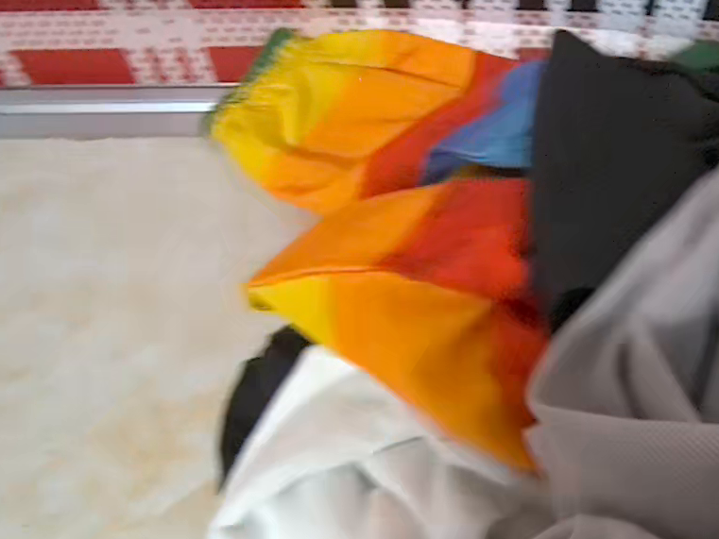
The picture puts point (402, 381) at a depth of 20 centimetres.
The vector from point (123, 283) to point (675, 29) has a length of 33 centimetres.
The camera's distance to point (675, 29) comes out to 37 centimetres.
